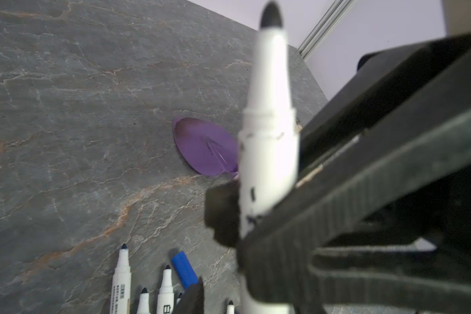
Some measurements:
- If this photo were printed on thin paper and viewed from the back against a light, which side would the white pen near 120,294 be on, left or right?
A. right
B. left
- A. right
- Which side of the photo, top or bottom, should a crop start from so that the purple trowel near 207,146 disappears before the blue cap near 183,267?
A. bottom
B. top
- B. top
- Is the blue cap near 183,267 inside a full-height crop that spans from the image's right edge to the gripper?
A. yes
B. no
- B. no
- Were both items moved onto the same ray from the camera without changing their distances, which would be the occluder, the purple trowel near 207,146 or the white pen near 120,294?
A. the purple trowel
B. the white pen
- B. the white pen
- To make the purple trowel near 207,146 bump the white pen near 120,294 by a sideways shove, should the shove go rightward or leftward, as the camera sees it?
A. rightward
B. leftward
- B. leftward
- Do you agree or disagree: the gripper isn't to the right of the blue cap near 183,267 in the wrist camera image.
A. disagree
B. agree
- A. disagree
